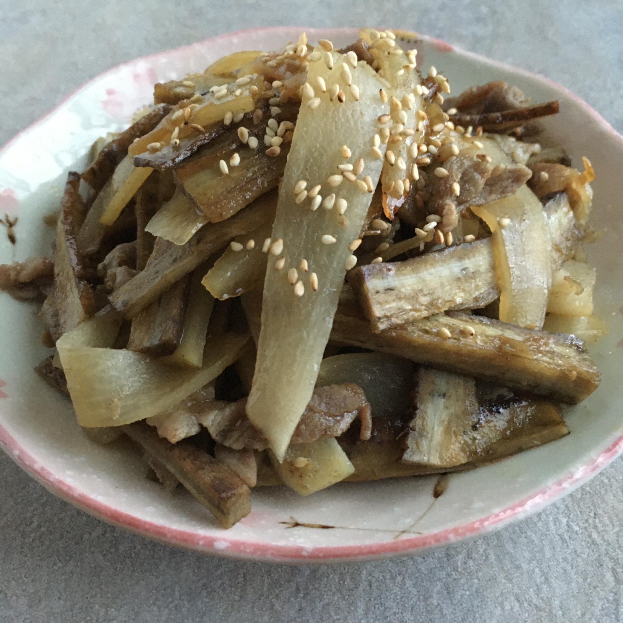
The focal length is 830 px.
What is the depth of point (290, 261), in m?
0.145
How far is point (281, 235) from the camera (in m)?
0.146
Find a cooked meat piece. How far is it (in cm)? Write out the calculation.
Position in the image: (310, 424)
Opposite edges: (199, 423), (370, 409)
Apparent size = √((370 - 199)² + (423 - 409)²) = 172 px
Physical size ≈ 3.1 cm
Distance from the camera = focal length × physical size / apparent size = 830 × 3.1 / 172 = 15.0 cm
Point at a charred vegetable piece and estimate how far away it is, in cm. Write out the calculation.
Position in the image: (312, 246)
Opposite edges: (274, 452), (343, 56)
Apparent size = √((343 - 274)² + (452 - 56)²) = 402 px
Physical size ≈ 7.0 cm
Distance from the camera = focal length × physical size / apparent size = 830 × 7.0 / 402 = 14.5 cm
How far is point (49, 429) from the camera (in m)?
0.159
